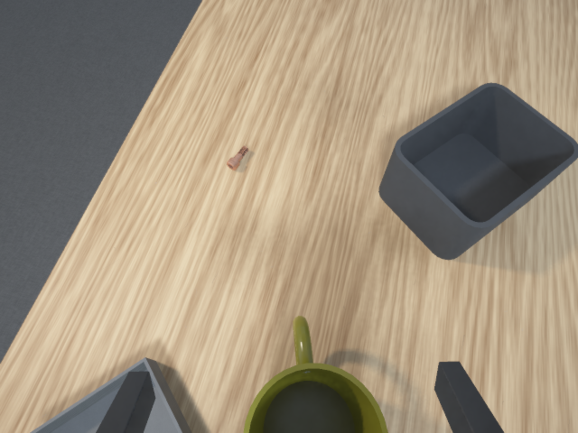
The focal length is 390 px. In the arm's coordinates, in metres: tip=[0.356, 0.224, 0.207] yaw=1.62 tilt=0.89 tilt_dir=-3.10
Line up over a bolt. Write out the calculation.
Bolt: pixel (237, 159)
Spot straight below the gripper: (294, 395)
Offset right in the image ~ -0.052 m
Offset up in the image ~ 0.228 m
Image right, in the arm's axes = (cos(yaw), sin(yaw)) = (cos(1.62), sin(1.62)) = (-0.049, 0.999)
Image up, in the arm's axes = (-sin(yaw), cos(yaw)) = (-0.999, -0.049)
Move = offset right * image right + offset up * image up = -0.052 * (-0.049, 0.999) + 0.228 * (-0.999, -0.049) = (-0.225, -0.063) m
Target = tip + move = (0.356, 0.224) + (-0.225, -0.063) = (0.131, 0.161) m
Distance to move = sqrt((-0.225)**2 + (-0.063)**2) = 0.234 m
Lined up already (within 0.02 m)? 0.234 >= 0.02, so no
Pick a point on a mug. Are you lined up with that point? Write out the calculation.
Mug: pixel (313, 398)
Spot straight below the gripper: (294, 395)
Offset right in the image ~ 0.015 m
Offset up in the image ~ -0.003 m
Image right, in the arm's axes = (cos(yaw), sin(yaw)) = (cos(1.62), sin(1.62)) = (-0.049, 0.999)
Image up, in the arm's axes = (-sin(yaw), cos(yaw)) = (-0.999, -0.049)
Move = offset right * image right + offset up * image up = 0.015 * (-0.049, 0.999) + (-0.003) * (-0.999, -0.049) = (0.002, 0.015) m
Target = tip + move = (0.356, 0.224) + (0.002, 0.015) = (0.358, 0.239) m
Distance to move = sqrt(0.002**2 + 0.015**2) = 0.015 m
Lined up (within 0.02 m)? 0.015 < 0.02, so yes
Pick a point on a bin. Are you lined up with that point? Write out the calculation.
Bin: pixel (472, 168)
Spot straight below the gripper: (294, 395)
Offset right in the image ~ 0.195 m
Offset up in the image ~ 0.211 m
Image right, in the arm's axes = (cos(yaw), sin(yaw)) = (cos(1.62), sin(1.62)) = (-0.049, 0.999)
Image up, in the arm's axes = (-sin(yaw), cos(yaw)) = (-0.999, -0.049)
Move = offset right * image right + offset up * image up = 0.195 * (-0.049, 0.999) + 0.211 * (-0.999, -0.049) = (-0.220, 0.184) m
Target = tip + move = (0.356, 0.224) + (-0.220, 0.184) = (0.136, 0.408) m
Distance to move = sqrt((-0.220)**2 + 0.184**2) = 0.287 m
Lined up (within 0.02 m)? 0.287 >= 0.02, so no
